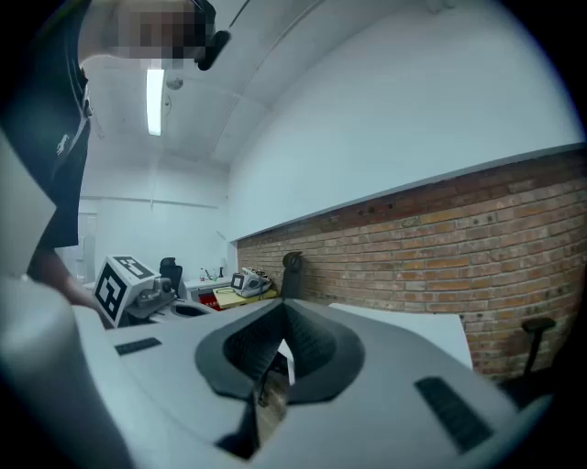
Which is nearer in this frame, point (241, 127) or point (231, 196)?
point (241, 127)

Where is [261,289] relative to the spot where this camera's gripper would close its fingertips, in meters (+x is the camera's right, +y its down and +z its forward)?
(-0.284, 0.494, 1.185)

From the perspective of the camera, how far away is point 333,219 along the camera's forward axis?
99.2cm

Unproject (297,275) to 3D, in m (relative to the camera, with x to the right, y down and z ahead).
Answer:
(0.050, 0.356, 1.144)

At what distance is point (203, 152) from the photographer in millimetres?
2127

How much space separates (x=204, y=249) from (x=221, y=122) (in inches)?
81.26

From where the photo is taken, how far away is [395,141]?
1.766 ft

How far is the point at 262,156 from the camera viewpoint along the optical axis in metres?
1.577

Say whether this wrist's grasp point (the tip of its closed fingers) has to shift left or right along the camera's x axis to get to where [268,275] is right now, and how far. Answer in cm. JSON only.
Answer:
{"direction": "left", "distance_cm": 27.6}

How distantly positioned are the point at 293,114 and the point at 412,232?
145.9 cm

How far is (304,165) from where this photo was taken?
1.033m

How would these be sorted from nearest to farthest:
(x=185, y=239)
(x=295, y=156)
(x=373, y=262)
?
1. (x=373, y=262)
2. (x=295, y=156)
3. (x=185, y=239)

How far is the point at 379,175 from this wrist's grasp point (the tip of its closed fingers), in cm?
77.6

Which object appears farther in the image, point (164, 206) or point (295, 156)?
point (164, 206)

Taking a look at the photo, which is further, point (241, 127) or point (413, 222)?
point (241, 127)

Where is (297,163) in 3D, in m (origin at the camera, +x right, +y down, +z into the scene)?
(0.050, -0.588, 1.097)

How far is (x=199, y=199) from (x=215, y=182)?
19.41 inches

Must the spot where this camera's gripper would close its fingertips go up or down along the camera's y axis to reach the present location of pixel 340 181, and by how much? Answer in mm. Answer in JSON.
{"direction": "up", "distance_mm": 369}

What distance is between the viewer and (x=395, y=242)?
2.192 feet

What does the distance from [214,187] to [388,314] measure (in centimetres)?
306.4

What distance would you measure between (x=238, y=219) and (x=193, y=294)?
1.266 metres

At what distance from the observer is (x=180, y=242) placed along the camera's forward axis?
1.916 meters

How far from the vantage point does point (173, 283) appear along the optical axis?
1.620 metres

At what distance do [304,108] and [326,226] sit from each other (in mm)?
1122

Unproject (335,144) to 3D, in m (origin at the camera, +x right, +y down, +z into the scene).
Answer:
(0.293, -0.600, 0.821)

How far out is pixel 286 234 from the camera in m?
1.401

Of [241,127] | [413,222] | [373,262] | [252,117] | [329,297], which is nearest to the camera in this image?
[413,222]
